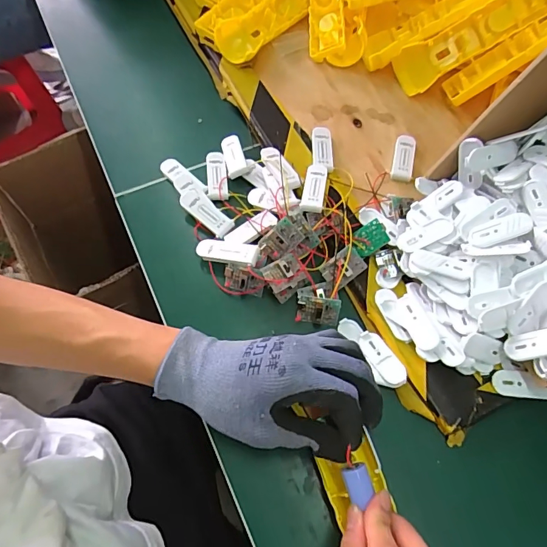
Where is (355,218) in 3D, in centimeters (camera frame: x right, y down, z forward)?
(7.6, -5.1, 40.1)

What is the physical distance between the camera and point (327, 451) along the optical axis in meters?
0.297

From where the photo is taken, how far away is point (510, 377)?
1.116 feet

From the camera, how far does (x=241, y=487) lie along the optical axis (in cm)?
32.8

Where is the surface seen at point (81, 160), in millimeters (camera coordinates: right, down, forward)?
(-330, -194, 746)

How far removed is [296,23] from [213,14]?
0.325 feet

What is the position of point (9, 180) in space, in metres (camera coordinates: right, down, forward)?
(-0.428, -0.151, 0.703)

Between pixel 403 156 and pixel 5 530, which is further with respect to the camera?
pixel 403 156

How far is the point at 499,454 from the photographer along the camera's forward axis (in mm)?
333

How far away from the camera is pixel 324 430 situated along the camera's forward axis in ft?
0.976

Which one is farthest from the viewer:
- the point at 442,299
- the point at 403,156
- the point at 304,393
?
the point at 403,156

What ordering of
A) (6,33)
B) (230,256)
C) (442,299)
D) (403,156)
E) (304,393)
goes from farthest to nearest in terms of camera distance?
1. (6,33)
2. (403,156)
3. (230,256)
4. (442,299)
5. (304,393)

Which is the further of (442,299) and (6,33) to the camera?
(6,33)

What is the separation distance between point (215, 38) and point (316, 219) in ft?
0.855

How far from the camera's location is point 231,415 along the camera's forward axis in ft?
0.973

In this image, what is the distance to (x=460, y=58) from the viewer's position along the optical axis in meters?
0.453

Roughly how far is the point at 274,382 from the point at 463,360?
0.152m

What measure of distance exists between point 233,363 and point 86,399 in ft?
1.018

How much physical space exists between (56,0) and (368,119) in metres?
0.469

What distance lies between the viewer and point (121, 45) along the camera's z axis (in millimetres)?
562

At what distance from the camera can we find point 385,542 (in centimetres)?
25.8

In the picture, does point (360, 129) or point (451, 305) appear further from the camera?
point (360, 129)

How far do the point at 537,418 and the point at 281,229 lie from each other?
0.832 feet
